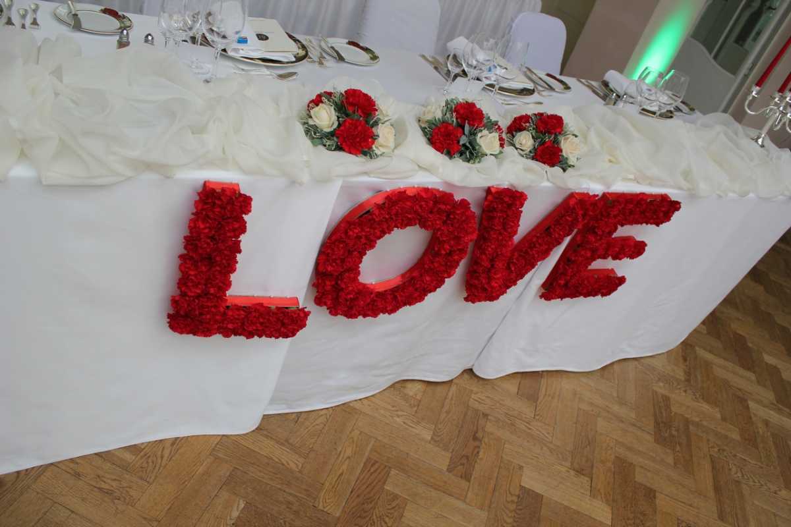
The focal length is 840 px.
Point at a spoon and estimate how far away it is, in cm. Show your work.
Pixel: (266, 72)
Opposite edges: (233, 68), (298, 74)
Span in pixels = sqrt((298 - 233)^2 + (74 - 68)^2) = 65 px
True span ≈ 16.2 cm
Distance from the camera = focal length * true span / span in pixels = 840 * 16.2 / 65 = 209.4 cm
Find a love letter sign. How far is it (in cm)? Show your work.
Pixel: (424, 273)
Opposite edges: (179, 280), (677, 209)
Span in pixels = sqrt((677 - 179)^2 + (280 - 209)^2) = 503 px
True span ≈ 116.6 cm
Distance from the camera = focal length * true span / span in pixels = 840 * 116.6 / 503 = 194.7 cm
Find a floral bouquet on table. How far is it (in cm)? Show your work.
Pixel: (348, 124)
Opposite edges: (305, 109), (395, 139)
Span in pixels = sqrt((395 - 305)^2 + (139 - 109)^2) = 95 px
True span ≈ 20.0 cm
Distance from the camera = focal length * true span / span in pixels = 840 * 20.0 / 95 = 176.8 cm
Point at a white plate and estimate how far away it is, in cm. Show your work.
Pixel: (352, 51)
Opposite edges: (321, 43), (378, 60)
Span in pixels = sqrt((378 - 321)^2 + (60 - 43)^2) = 59 px
True span ≈ 17.1 cm
Distance from the camera = focal length * true span / span in pixels = 840 * 17.1 / 59 = 243.5 cm
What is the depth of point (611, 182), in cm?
212.4
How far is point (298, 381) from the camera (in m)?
2.226
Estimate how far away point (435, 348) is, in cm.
240.9
